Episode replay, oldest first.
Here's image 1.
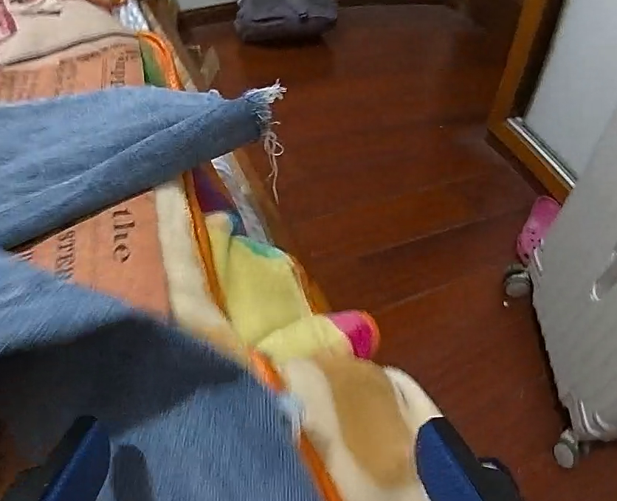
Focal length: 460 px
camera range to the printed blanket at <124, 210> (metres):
0.23
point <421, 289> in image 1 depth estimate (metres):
0.85
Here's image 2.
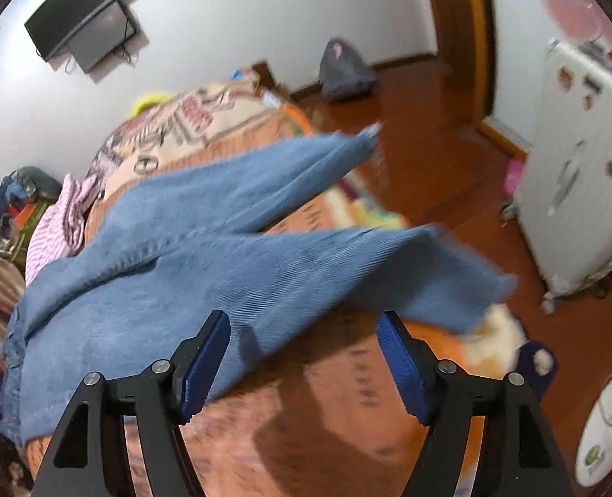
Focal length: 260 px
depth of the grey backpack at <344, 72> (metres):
1.23
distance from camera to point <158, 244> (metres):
0.22
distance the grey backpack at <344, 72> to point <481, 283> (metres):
1.53
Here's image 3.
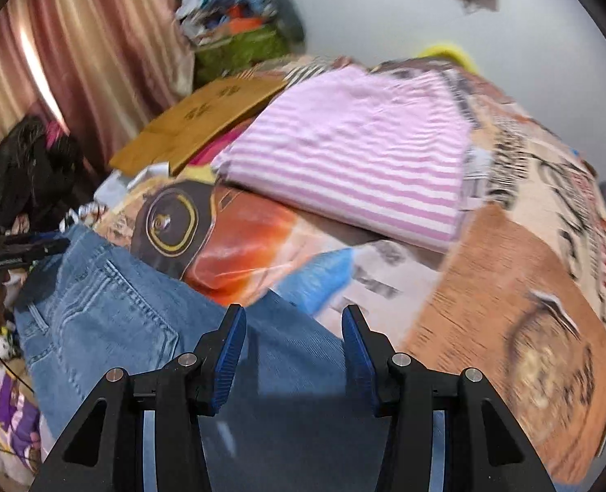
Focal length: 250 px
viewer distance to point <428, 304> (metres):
0.18
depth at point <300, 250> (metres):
0.24
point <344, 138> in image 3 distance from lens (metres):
0.25
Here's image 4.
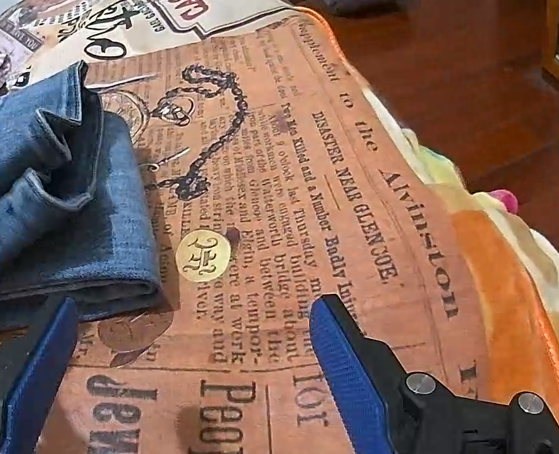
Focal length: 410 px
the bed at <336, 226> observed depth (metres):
0.25
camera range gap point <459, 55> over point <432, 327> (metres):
1.01
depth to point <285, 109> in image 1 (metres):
1.20
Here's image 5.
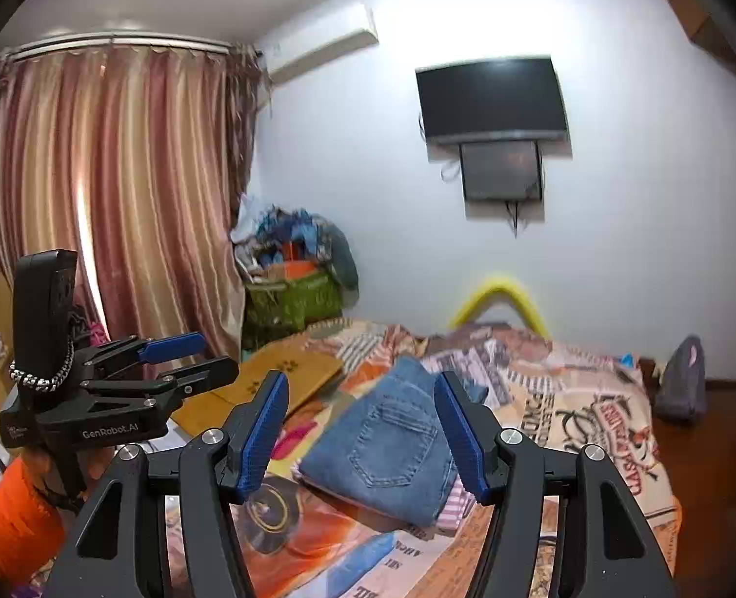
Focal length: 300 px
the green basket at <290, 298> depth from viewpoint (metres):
1.67
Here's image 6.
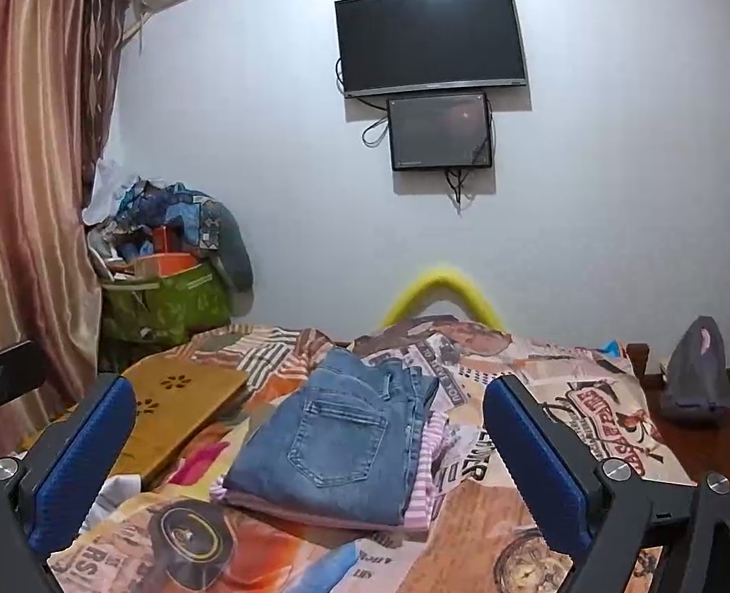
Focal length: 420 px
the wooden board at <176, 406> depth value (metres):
0.88
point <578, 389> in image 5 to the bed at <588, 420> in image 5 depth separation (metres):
0.11
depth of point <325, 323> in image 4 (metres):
0.11
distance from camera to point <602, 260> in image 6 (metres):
1.55
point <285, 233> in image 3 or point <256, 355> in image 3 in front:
point <256, 355> in image 3
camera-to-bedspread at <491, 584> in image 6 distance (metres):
0.37
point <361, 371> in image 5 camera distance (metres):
1.06
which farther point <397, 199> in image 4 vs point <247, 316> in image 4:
point <397, 199> in image 4
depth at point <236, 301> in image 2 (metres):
0.15
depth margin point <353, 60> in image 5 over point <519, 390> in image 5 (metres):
0.84
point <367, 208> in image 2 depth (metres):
0.28
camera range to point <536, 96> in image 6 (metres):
1.44
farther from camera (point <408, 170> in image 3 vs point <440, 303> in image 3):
point <408, 170> in image 3
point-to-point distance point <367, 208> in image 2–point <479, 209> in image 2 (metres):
0.70
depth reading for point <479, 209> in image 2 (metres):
0.73
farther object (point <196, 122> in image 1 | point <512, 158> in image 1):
point <512, 158> in image 1
